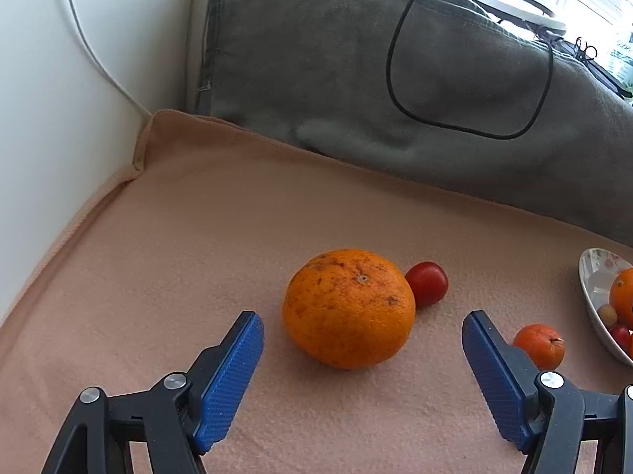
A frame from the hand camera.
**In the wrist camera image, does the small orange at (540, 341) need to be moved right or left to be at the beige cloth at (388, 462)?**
left

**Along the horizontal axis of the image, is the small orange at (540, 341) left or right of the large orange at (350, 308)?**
right

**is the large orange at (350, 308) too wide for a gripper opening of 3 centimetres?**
yep

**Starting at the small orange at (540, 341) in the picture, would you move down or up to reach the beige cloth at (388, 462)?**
down

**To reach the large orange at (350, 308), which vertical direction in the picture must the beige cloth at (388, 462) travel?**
up

